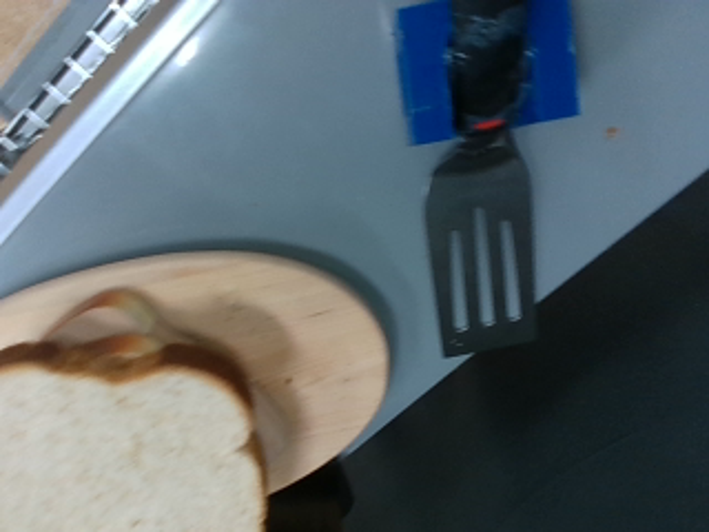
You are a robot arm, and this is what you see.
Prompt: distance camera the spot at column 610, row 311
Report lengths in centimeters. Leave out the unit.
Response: 46.7

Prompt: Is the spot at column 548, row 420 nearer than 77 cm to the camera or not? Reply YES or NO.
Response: YES

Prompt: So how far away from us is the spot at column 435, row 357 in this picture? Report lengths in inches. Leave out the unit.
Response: 11.9

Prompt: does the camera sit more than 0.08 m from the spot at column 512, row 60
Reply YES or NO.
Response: YES

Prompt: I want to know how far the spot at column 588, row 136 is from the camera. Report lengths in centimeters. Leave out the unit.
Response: 26.1

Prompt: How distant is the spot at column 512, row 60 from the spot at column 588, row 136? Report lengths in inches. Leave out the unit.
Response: 2.9

